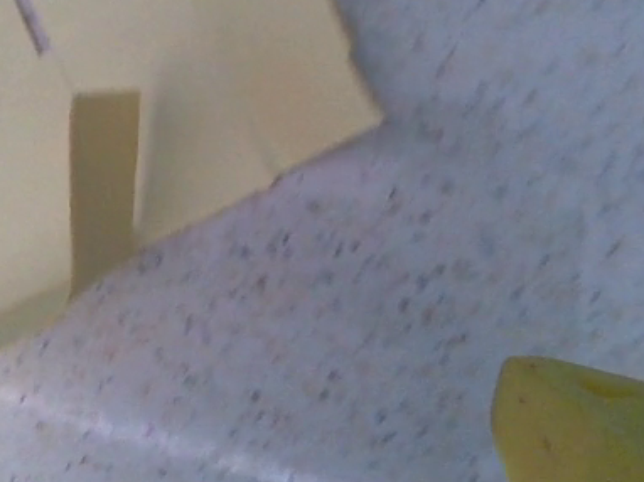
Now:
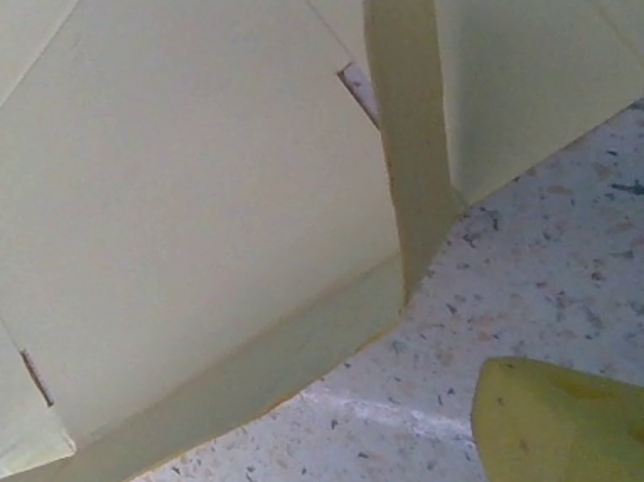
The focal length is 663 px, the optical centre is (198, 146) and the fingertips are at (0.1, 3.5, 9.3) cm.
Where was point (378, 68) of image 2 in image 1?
[78, 144]
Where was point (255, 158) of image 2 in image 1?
out of view
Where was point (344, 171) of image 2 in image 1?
[63, 206]
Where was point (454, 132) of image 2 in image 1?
[141, 190]
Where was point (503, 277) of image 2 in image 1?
[157, 299]
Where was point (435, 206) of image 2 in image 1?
[112, 243]
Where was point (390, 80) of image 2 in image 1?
[86, 153]
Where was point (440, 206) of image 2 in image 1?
[117, 244]
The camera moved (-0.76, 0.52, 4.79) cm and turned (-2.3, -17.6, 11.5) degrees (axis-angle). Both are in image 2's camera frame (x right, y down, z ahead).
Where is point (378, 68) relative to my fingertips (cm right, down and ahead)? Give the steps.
Same point in image 1: (78, 144)
Lens distortion: small
Without the rotation = (78, 144) rotated by (2.3, 17.6, -11.5) degrees = (281, 121)
Parallax in x = 281 − 378 = -97 px
Pixels from centre = 281 − 198 = 83 px
Depth = (focal length × move right − pixels from centre × move ahead) ÷ parallax = (663 × (-0.76) − 83 × 4.79) ÷ (-97) = (-503.88 − 397.57) ÷ (-97) = -901.45 ÷ (-97) = 9.3 cm
Right of the camera = (x − centre x) × depth ÷ focal length = (378 − 198) × 9.3 ÷ 663 = 2.5 cm
Down from the camera = (y − centre y) × depth ÷ focal length = (68 − 146) × 9.3 ÷ 663 = -1.1 cm
Offset = (right, down, depth) − fingertips = (2.5, -1.1, 9.3) − (0.1, 3.5, 9.3) = (2.4, -4.6, 0.0) cm
If I closed now, would that point be between the fingertips? no
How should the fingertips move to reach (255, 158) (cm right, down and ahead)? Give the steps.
Same point in image 1: out of view, so can't triangulate
Depth by eye ≈ 15.5 cm
Right of the camera = (x − centre x) × depth ÷ focal length = (255 − 198) × 15.5 ÷ 663 = 1.3 cm
Down from the camera = (y − centre y) × depth ÷ focal length = (158 − 146) × 15.5 ÷ 663 = 0.3 cm
Offset = (right, down, depth) − fingertips = (1.3, 0.3, 15.5) − (0.1, 3.5, 9.3) = (1.2, -3.2, 6.2) cm
If I closed now, would that point be between the fingertips? no
